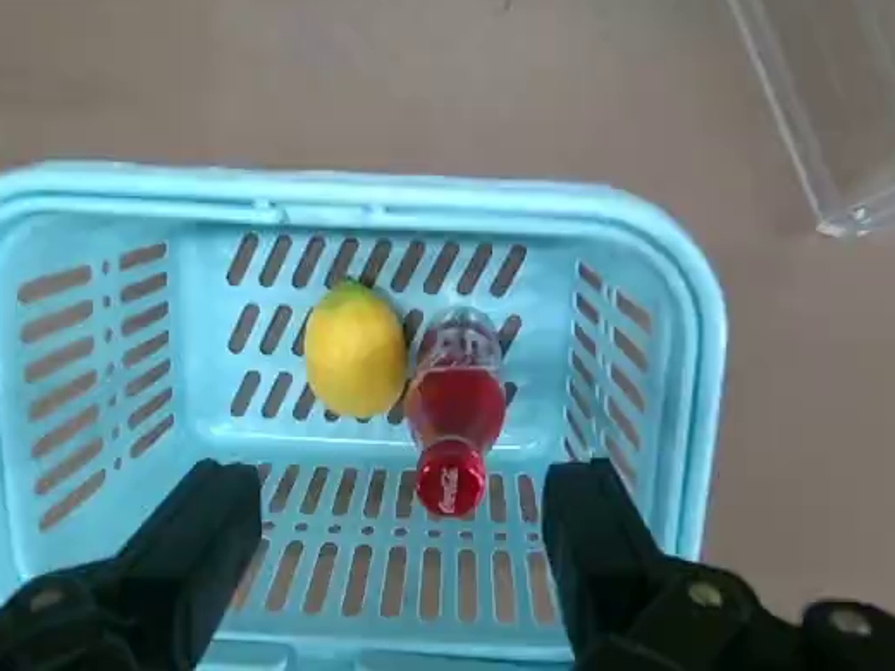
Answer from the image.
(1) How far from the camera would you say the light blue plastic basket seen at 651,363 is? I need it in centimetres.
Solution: Approximately 29.1 centimetres.
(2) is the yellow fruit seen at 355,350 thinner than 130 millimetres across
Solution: yes
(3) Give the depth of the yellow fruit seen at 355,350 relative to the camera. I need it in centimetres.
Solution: I'd estimate 39.2 centimetres.
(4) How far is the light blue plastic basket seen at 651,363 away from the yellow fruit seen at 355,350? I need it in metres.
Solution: 0.176 metres
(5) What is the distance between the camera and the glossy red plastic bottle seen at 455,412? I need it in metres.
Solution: Its depth is about 0.299 metres.
